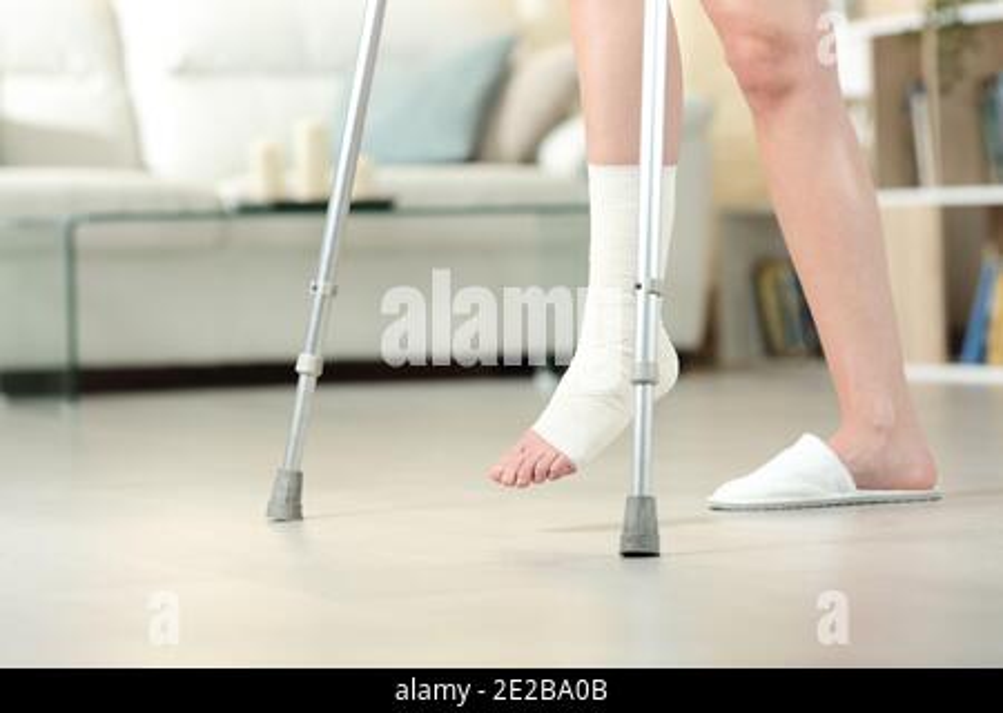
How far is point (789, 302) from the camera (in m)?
7.12
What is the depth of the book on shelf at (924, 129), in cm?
638.6
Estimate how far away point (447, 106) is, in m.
6.77
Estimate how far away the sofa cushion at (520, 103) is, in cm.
670.0
